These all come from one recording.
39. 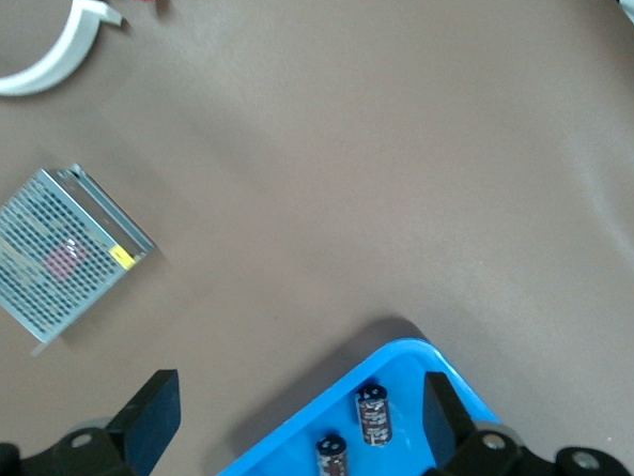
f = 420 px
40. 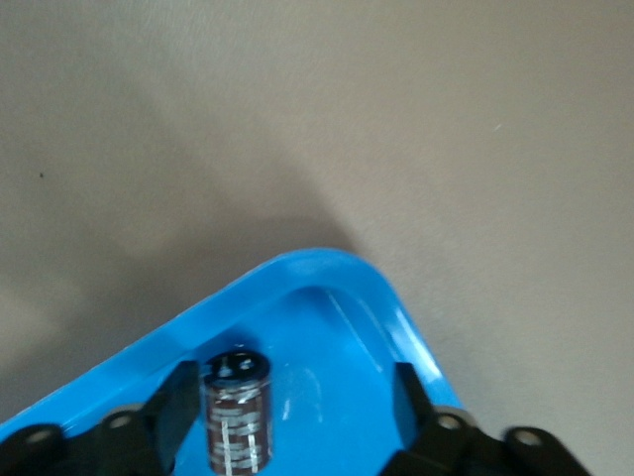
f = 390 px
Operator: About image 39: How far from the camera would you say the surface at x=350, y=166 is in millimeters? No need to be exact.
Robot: I'd say 360 mm.
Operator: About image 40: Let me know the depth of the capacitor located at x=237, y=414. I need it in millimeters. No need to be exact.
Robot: Estimated at 148 mm.
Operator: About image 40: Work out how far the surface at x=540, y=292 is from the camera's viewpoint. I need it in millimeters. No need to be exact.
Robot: 192 mm or so.
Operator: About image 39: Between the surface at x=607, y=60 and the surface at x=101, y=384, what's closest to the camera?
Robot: The surface at x=607, y=60, it seems.
